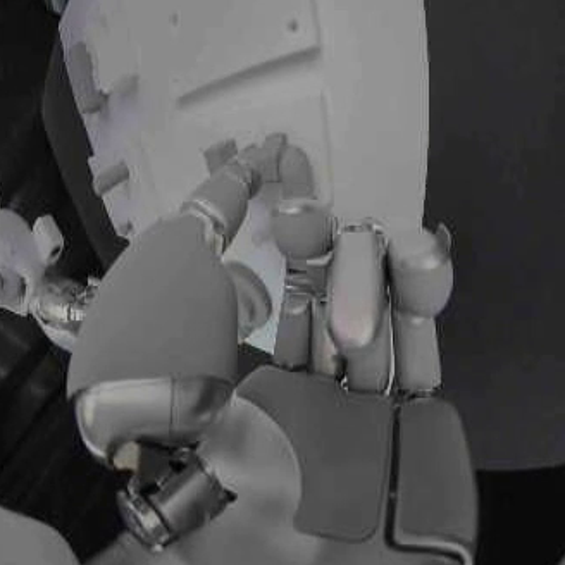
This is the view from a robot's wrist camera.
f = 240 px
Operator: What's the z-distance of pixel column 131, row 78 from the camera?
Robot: around 14.4 cm
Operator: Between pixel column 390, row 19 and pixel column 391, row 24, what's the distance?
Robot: around 0.2 cm
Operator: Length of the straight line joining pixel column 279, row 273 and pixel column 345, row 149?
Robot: around 9.7 cm
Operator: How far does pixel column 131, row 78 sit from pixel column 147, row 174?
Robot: around 7.7 cm
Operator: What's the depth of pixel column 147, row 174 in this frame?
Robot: around 19.6 cm
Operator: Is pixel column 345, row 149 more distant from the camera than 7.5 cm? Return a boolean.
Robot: true
